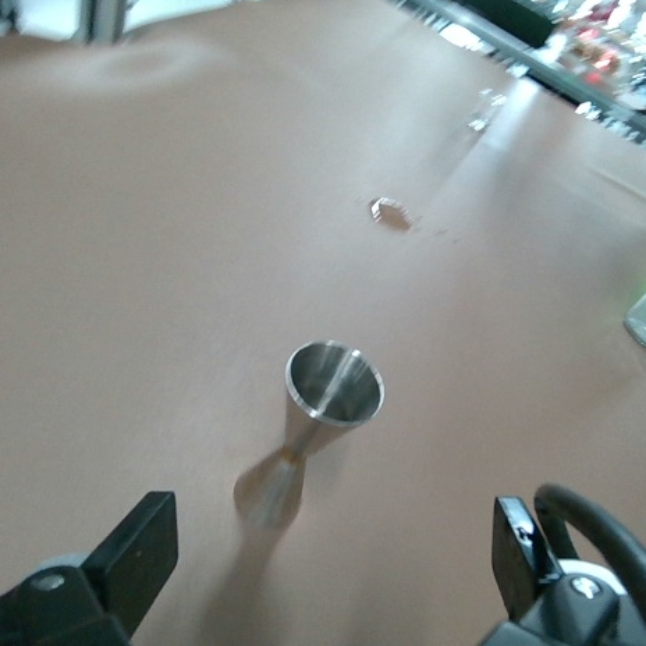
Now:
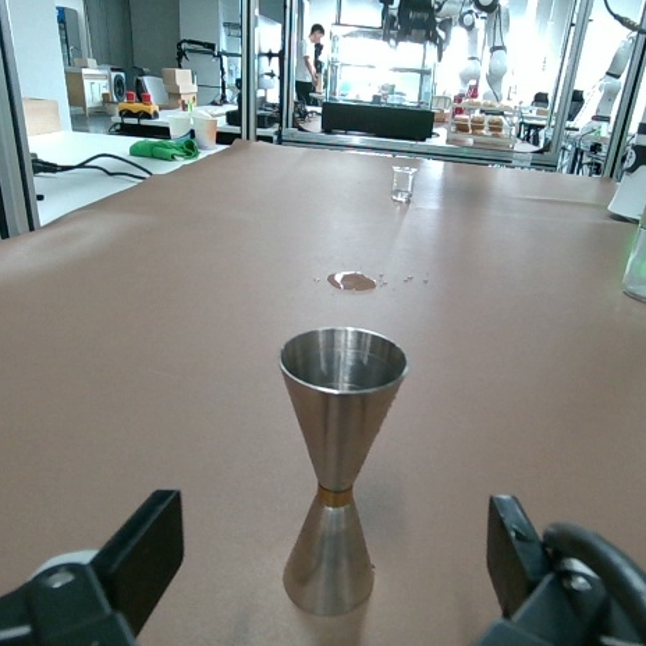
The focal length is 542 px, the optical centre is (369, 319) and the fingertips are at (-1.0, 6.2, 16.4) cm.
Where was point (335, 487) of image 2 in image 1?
[295, 451]
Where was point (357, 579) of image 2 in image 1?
[286, 511]
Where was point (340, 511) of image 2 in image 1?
[292, 469]
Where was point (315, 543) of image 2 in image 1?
[266, 478]
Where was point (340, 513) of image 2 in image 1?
[291, 470]
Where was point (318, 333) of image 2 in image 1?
[327, 347]
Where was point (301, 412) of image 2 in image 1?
[289, 409]
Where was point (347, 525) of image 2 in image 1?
[293, 479]
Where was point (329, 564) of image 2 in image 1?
[270, 496]
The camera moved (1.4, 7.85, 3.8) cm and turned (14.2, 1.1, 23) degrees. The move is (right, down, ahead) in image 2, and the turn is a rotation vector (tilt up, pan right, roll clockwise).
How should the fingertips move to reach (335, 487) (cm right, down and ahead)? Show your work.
Same point in image 1: (295, 451)
Lens distortion: small
With the camera's turn undone = (295, 451) rotated by (-14.2, -1.1, -23) degrees = (369, 626)
Parallax in y = 626 - 487 = 139 px
Pixels from centre = 626 - 319 = 307 px
Depth = (focal length × move down - pixels from centre × move ahead) / parallax = (542 × 7.85 - 307 × 3.8) / 139 = (4254.7 - 1166.6) / 139 = 3088.1 / 139 = 22.2 cm
Right of the camera = (x - centre x) × depth / focal length = (335 - 369) × 22.2 / 542 = -1.4 cm
Down from the camera = (y - centre y) × depth / focal length = (487 - 319) × 22.2 / 542 = 6.9 cm
From the fingertips = (right, down, depth) - fingertips = (-1.4, 6.9, 22.2) - (-1.0, 6.2, 16.4) = (-0.4, 0.7, 5.8) cm
Would the fingertips close on that exact spot? no
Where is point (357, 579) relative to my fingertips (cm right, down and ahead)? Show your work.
Same point in image 1: (286, 511)
Lens distortion: small
With the camera's turn undone = (286, 511) rotated by (-14.2, -1.1, -23) degrees = (386, 701)
Parallax in y = 701 - 579 = 122 px
Pixels from centre = 701 - 319 = 382 px
Depth = (focal length × move down - pixels from centre × move ahead) / parallax = (542 × 7.85 - 382 × 3.8) / 122 = (4254.7 - 1451.6) / 122 = 2803.1 / 122 = 23.0 cm
Right of the camera ≈ -0.5 cm
Down from the camera ≈ 11.2 cm
From the fingertips = (right, down, depth) - fingertips = (-0.5, 11.2, 23.0) - (-1.0, 6.2, 16.4) = (0.5, 5.0, 6.6) cm
Would the fingertips close on that exact spot? no
